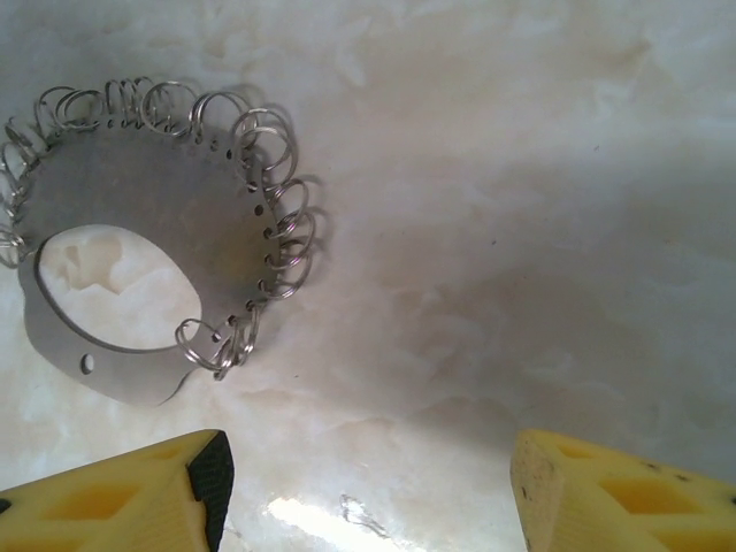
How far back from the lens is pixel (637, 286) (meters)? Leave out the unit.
0.116
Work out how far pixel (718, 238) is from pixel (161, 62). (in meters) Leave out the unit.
0.221
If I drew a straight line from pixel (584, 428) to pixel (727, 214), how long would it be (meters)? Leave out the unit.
0.064
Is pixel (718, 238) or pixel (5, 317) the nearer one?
pixel (718, 238)
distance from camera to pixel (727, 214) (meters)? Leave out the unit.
0.110
